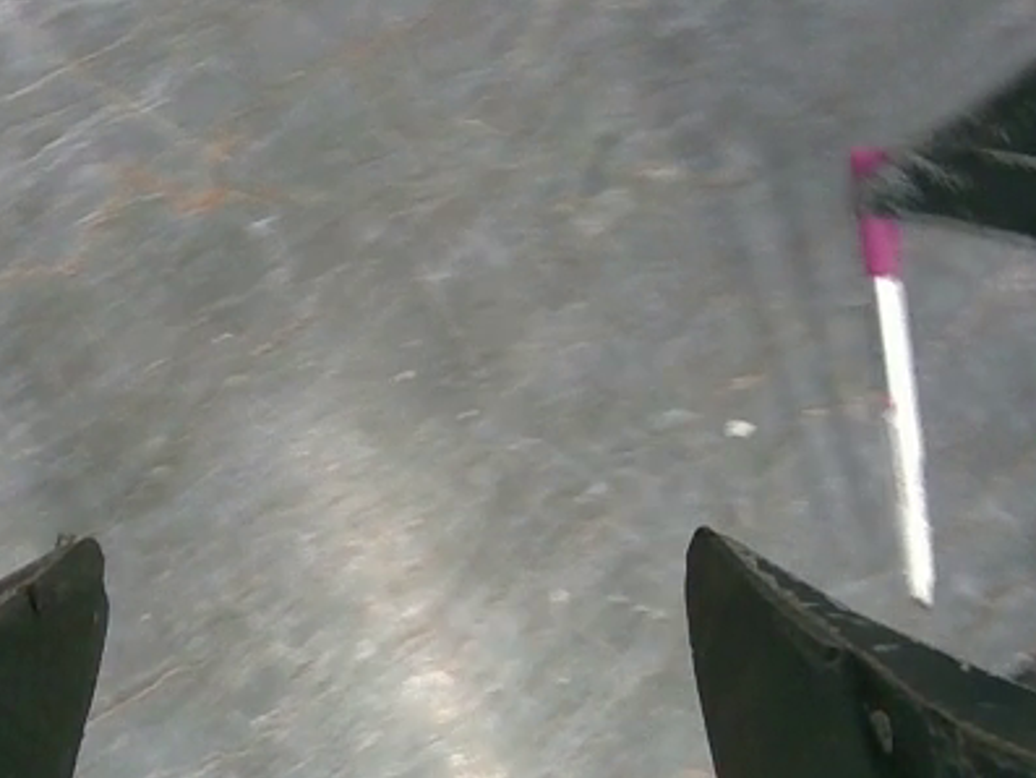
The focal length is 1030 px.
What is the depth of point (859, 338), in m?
0.414
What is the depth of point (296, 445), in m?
0.337
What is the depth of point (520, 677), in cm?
36.0
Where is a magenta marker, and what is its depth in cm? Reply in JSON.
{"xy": [880, 233], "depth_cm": 35.2}
